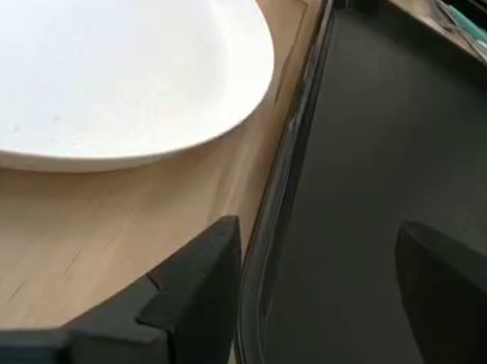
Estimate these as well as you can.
<question>For the next grasp on the tray seen at (388, 122), shift left or shift right?</question>
<answer>right</answer>
<question>Compared with the jaws, is the white plate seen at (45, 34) on the left or the right?</question>
<answer>left</answer>
<question>How far in the gripper's pointing direction does the tray seen at (388, 122) lie beyond the fingertips? In millimetres, please. Just the number.</question>
<answer>199</answer>
<question>how far forward along the gripper's axis is the white plate relative to the finger tips
In millimetres, please. Just the number.</question>
<answer>111</answer>
